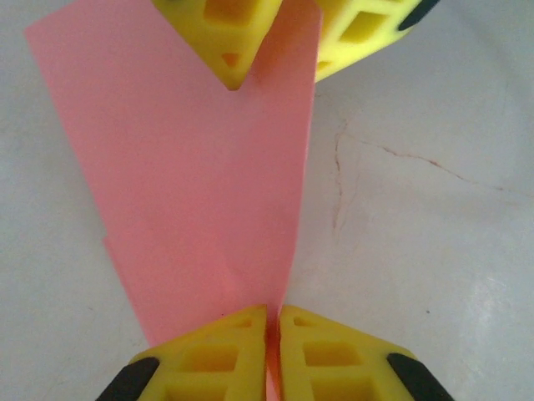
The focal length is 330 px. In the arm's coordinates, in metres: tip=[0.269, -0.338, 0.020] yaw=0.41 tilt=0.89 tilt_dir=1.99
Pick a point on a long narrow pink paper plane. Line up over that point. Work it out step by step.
Long narrow pink paper plane: at (192, 163)
Going straight down, the gripper lands at: (273, 323)
Offset right in the image: about -0.028 m
Offset up in the image: about 0.054 m
Image right, in the arm's axes = (cos(yaw), sin(yaw)) = (cos(0.41), sin(0.41)) = (0.917, 0.399)
Image up, in the arm's axes = (-sin(yaw), cos(yaw)) = (-0.399, 0.917)
Move = offset right * image right + offset up * image up = -0.028 * (0.917, 0.399) + 0.054 * (-0.399, 0.917) = (-0.047, 0.038) m
Goal = tip + move = (0.269, -0.338) + (-0.047, 0.038) = (0.222, -0.300) m
Distance to move = sqrt((-0.047)^2 + 0.038^2) = 0.060 m
Already lined up (within 0.02 m)? 0.060 >= 0.02, so no
